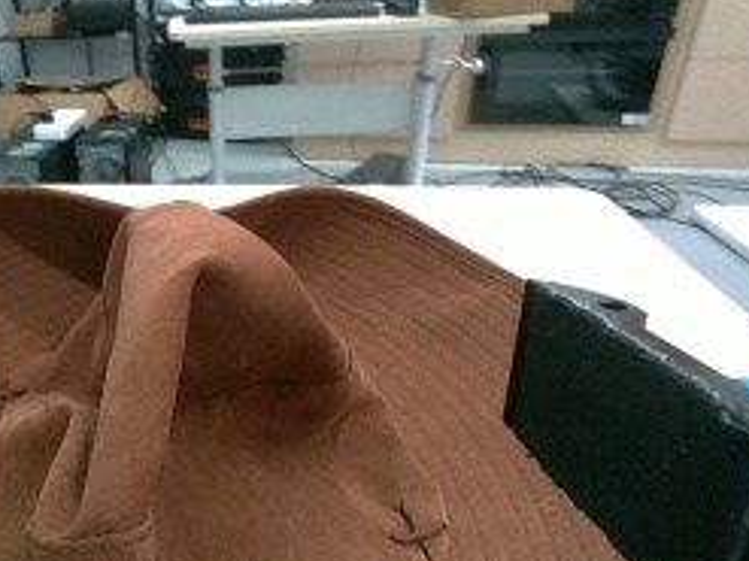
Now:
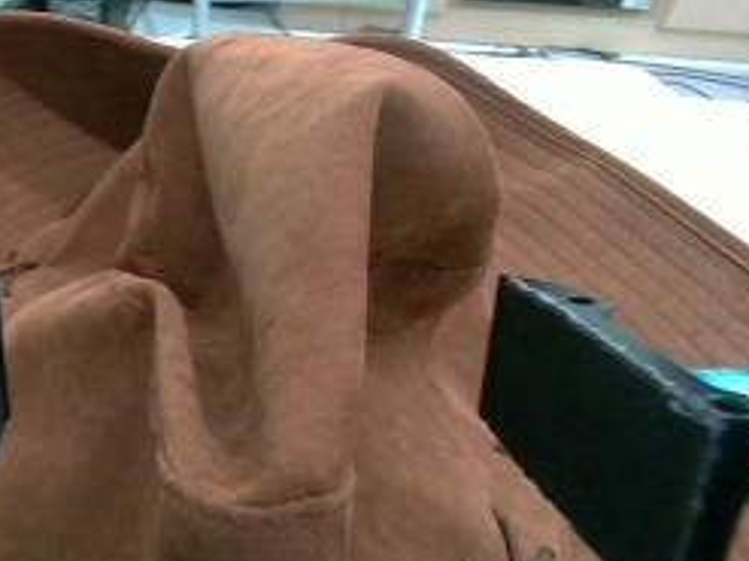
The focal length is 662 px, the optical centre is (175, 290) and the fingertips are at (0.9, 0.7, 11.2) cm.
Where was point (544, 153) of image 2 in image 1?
[466, 278]
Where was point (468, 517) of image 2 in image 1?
out of view
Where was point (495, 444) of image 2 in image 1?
[391, 534]
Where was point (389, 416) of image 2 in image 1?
[282, 508]
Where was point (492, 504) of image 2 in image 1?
out of view
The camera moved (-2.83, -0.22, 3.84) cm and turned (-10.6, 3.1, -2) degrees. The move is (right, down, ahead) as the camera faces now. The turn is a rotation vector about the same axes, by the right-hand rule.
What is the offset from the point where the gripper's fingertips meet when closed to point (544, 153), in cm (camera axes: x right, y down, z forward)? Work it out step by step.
Match in image 1: (466, 278)
Lens distortion: small
Corrected for the turn = (466, 278) rotated by (10.6, -3.1, 2) degrees = (432, 165)
Disparity in x = 432 - 544 = -112 px
Pixels from centre = 432 - 175 = 257 px
Depth = (focal length * move right - pixels from centre * move ahead) / disparity = (662 * (-2.83) - 257 * 3.84) / (-112) = (-1873.46 - 986.88) / (-112) = -2860.34 / (-112) = 25.5 cm
Right of the camera ~ 14.4 cm
Down from the camera ~ -5.3 cm
Offset = (right, down, depth) - fingertips = (14.4, -5.3, 25.5) - (0.9, 0.7, 11.2) = (13.5, -6.0, 14.3) cm
Between the fingers? no
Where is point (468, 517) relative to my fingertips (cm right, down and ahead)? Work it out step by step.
Match in image 1: out of view, so can't triangulate
Depth ~ 13.3 cm
Right of the camera = (x - centre x) * depth / focal length = (468 - 175) * 13.3 / 662 = 5.9 cm
Down from the camera = (y - centre y) * depth / focal length = (517 - 290) * 13.3 / 662 = 4.6 cm
Offset = (right, down, depth) - fingertips = (5.9, 4.6, 13.3) - (0.9, 0.7, 11.2) = (5.0, 3.9, 2.1) cm
Between the fingers? no
